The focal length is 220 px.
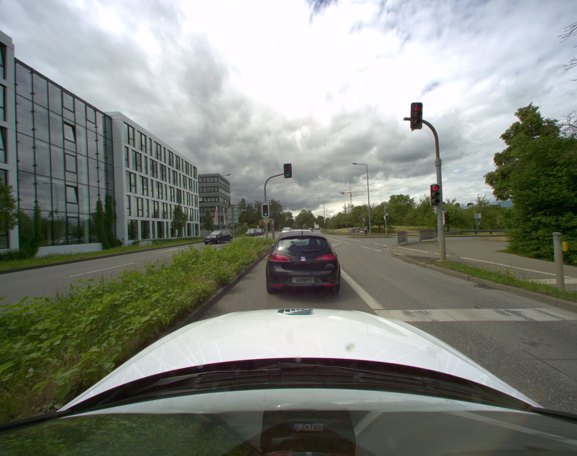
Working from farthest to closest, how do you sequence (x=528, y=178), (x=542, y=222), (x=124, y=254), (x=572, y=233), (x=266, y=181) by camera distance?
(x=266, y=181) > (x=124, y=254) > (x=528, y=178) > (x=542, y=222) > (x=572, y=233)

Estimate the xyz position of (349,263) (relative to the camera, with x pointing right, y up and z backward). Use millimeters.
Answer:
(2444, -1539, -9203)

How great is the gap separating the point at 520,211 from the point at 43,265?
21967 mm

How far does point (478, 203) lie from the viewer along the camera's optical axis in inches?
1866

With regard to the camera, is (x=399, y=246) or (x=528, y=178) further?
(x=399, y=246)

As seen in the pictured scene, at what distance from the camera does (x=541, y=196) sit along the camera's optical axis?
30.9ft

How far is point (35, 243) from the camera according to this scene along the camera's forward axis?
20.6m

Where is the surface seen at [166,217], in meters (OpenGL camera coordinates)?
(-23.92, 1.72, -41.08)

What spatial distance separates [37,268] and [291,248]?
12164mm

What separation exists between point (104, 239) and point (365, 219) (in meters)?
43.3

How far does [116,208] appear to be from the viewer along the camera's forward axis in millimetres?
30321

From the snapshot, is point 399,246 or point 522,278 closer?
point 522,278

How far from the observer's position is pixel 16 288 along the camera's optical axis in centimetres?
619

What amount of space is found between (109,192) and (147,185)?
6.21 metres

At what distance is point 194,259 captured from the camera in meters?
6.57

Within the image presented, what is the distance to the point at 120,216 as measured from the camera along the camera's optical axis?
3032cm

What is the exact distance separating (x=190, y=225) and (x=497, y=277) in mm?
53750

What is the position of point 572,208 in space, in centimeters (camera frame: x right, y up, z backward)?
(1127, 73, -868)

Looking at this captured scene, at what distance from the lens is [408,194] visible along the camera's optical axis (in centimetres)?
6213

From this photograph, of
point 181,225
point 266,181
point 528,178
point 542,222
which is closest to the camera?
point 542,222

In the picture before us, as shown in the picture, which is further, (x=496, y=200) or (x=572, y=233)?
(x=496, y=200)

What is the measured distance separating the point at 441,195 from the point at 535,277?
144 inches

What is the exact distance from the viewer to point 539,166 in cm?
972
